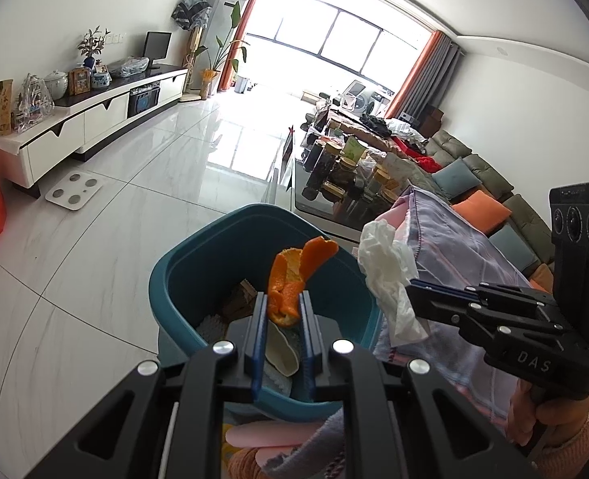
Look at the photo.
From the spot at pixel (108, 186) to the white tiled floor near (93, 226) it is 31.8 cm.
From the teal bin near (187, 267) to the spot at pixel (162, 300) it is 5.9 cm.
From the spot at pixel (395, 88) to the spot at pixel (244, 211) it is 491.9 cm.
From the spot at pixel (257, 99) to the spot at pixel (237, 223) it is 355.2 cm.
